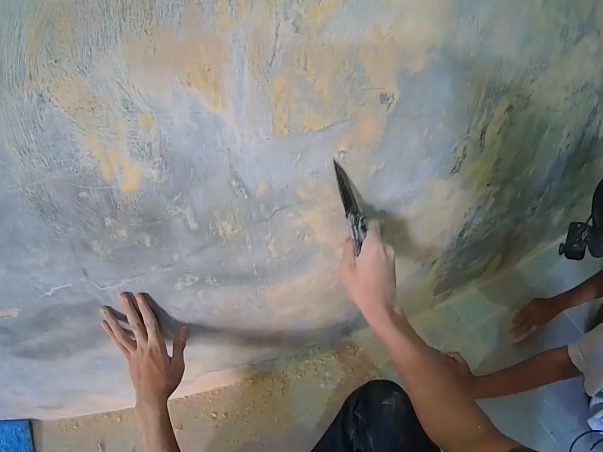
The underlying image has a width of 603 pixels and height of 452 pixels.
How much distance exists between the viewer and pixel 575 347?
16.62 inches

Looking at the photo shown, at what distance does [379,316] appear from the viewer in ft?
1.30

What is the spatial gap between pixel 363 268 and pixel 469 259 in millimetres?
488

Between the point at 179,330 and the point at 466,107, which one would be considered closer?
the point at 466,107

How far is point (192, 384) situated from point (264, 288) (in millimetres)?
340

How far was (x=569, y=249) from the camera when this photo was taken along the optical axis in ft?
1.58

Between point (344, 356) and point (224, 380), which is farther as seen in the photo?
point (344, 356)

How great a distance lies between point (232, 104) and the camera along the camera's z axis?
283mm

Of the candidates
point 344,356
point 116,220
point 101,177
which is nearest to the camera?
point 101,177

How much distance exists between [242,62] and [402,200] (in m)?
0.32

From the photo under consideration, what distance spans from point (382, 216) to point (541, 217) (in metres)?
0.70

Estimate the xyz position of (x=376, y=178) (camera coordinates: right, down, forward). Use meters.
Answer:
(0.100, -0.064, 0.417)

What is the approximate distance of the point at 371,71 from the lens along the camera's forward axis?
0.31 metres

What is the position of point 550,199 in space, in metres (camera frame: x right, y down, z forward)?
(0.744, -0.089, 0.743)

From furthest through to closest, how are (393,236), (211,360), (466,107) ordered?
(211,360) > (393,236) > (466,107)

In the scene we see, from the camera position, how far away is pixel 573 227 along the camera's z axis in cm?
51.7

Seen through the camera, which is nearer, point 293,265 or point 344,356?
point 293,265

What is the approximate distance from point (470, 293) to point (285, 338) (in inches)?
24.95

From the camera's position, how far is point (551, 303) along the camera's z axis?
0.77 meters

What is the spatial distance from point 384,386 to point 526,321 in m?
0.59

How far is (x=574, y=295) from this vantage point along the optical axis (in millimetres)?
768

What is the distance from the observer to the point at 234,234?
0.39 metres

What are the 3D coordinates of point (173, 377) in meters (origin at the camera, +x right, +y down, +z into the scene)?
(-0.194, 0.221, 0.407)
